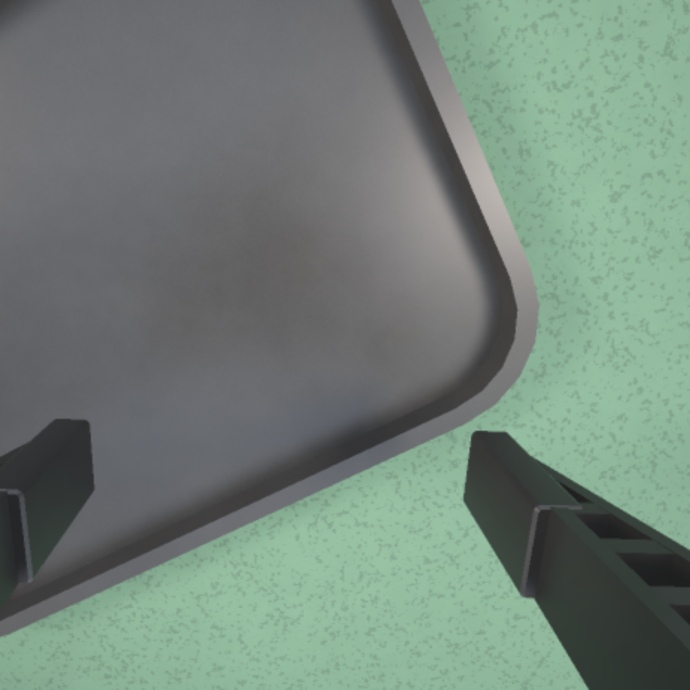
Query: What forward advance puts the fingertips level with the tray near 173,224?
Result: 3.8 centimeters in the pointing direction.
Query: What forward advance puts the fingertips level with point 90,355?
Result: 3.8 centimeters in the pointing direction.
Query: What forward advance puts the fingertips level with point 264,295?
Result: 3.8 centimeters in the pointing direction.
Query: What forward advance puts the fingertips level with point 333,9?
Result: 3.7 centimeters in the pointing direction.
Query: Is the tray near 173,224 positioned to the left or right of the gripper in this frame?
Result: My answer: left.
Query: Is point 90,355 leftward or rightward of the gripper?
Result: My answer: left.
